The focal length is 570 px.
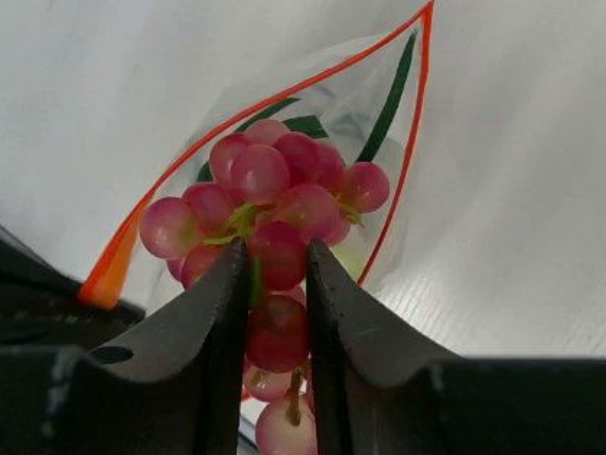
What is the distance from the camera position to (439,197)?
40.1 centimetres

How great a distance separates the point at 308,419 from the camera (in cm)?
14.7

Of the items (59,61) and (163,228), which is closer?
(163,228)

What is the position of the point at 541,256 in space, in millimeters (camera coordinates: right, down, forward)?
(157, 19, 379)

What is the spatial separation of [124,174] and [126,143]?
2.7 cm

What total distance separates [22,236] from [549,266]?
1.486ft

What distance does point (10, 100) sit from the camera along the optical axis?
0.533 metres

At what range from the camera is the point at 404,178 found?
40.9 cm

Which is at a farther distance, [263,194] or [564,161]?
[564,161]

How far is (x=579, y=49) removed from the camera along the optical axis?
375 mm

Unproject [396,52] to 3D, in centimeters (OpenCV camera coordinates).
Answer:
(6.8, -12.8, 41.2)

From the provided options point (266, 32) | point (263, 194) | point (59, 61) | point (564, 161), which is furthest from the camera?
point (59, 61)

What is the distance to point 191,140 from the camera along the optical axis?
0.461m

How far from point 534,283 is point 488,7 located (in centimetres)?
19.2

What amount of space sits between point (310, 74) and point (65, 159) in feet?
0.802

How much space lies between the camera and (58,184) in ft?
1.679

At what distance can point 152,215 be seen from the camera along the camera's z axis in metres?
0.164

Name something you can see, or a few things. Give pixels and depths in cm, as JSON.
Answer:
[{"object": "zipper", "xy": [416, 119], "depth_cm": 40.8}]
